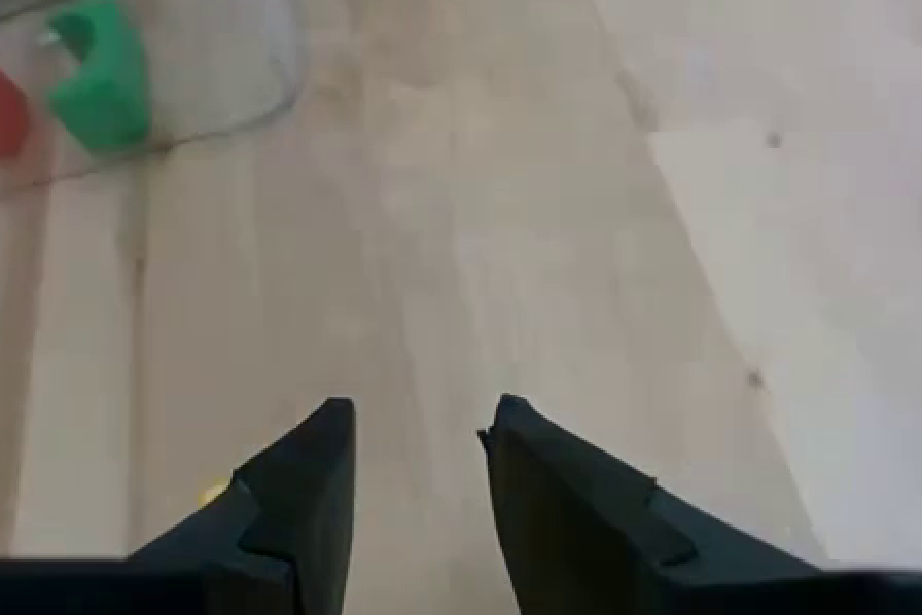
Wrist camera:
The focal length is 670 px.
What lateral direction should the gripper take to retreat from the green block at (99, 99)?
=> Right
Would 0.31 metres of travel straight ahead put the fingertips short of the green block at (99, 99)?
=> No
